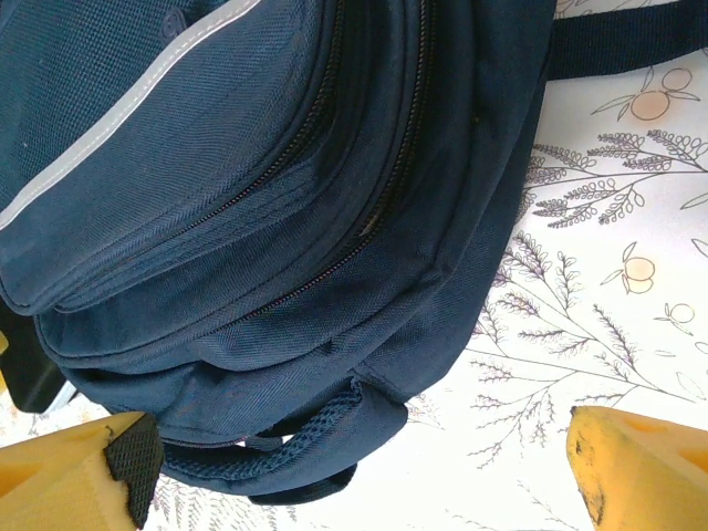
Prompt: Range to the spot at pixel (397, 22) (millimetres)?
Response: Around 119 mm.

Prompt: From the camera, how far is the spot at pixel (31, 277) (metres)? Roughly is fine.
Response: Around 0.19 m.

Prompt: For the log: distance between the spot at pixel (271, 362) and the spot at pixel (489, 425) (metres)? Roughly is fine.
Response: Around 0.10 m.

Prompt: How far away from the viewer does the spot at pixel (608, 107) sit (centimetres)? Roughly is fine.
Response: Around 16 cm.

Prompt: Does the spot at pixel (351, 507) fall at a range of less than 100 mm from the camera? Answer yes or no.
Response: No.

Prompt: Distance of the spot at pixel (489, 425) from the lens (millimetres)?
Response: Around 188 mm.

